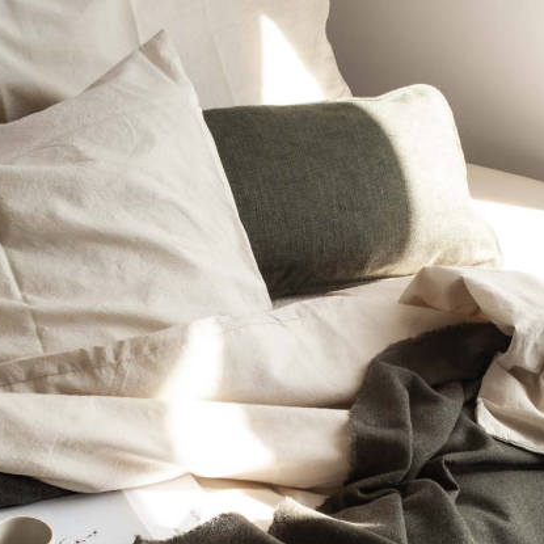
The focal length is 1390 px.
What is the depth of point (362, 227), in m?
1.994
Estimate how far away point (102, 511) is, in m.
1.500
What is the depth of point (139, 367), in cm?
161.2
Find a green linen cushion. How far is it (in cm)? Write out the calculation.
Location: (351, 189)
Edges: (226, 171), (490, 228)
Size in pixels = √((490 - 226)² + (228 - 171)²) = 270 px
True size ≈ 39.5 cm
Distance from the camera = focal length · true size / size in pixels = 1390 · 39.5 / 270 = 203.4 cm
